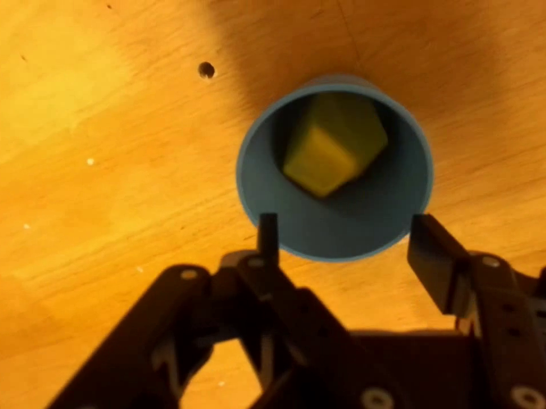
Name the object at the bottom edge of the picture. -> A black robotic gripper
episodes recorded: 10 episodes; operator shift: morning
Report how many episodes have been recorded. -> 10 episodes
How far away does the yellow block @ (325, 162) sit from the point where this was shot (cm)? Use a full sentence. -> The distance from the camera to the yellow block @ (325, 162) is 21.7 cm.
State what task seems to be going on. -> A gripper seems to be handling a cup that has a yellow block in it.
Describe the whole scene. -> A blue-grey cup with a yellow block inside it is seen from above on a light wooden surface. The dark jaws of a gripper reach in from the bottom of the picture, close to the cup's rim. The wood has a small dark hole and a few pale specks.
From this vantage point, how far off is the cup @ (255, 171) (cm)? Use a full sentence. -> The distance from the camera to the cup @ (255, 171) comes out to 19.8 cm.
